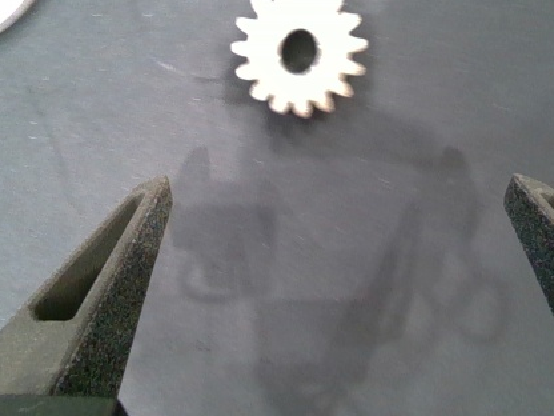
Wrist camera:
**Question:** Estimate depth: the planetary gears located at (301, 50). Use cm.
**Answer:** about 15.2 centimeters

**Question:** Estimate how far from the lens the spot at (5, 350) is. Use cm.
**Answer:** about 7.3 centimeters

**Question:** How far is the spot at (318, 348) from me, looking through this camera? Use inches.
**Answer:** about 8.5 inches

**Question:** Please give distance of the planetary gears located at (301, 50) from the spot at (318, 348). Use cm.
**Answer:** about 14.2 centimeters

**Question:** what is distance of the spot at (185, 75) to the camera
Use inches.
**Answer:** about 6.8 inches

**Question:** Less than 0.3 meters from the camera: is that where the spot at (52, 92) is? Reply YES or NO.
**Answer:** YES

